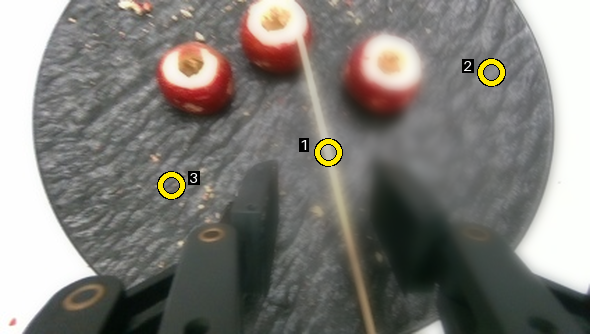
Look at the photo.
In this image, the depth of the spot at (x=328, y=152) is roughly 127mm.
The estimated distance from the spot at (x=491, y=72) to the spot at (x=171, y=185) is 145mm.
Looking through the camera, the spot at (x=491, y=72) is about 132mm away.
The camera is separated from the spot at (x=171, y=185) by 118mm.
